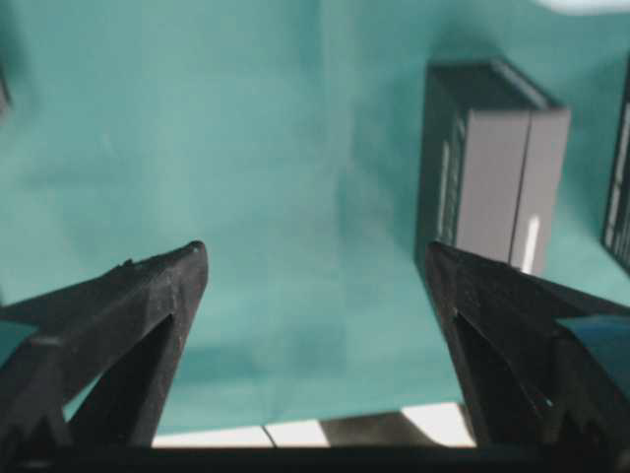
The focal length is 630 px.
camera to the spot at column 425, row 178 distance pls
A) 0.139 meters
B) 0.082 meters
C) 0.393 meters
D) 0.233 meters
C)

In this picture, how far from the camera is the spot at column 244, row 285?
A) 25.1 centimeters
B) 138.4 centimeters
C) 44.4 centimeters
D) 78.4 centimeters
C)

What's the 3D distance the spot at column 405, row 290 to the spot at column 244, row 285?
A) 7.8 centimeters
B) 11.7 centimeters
B)

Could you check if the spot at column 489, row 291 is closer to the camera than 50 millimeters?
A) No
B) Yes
A)

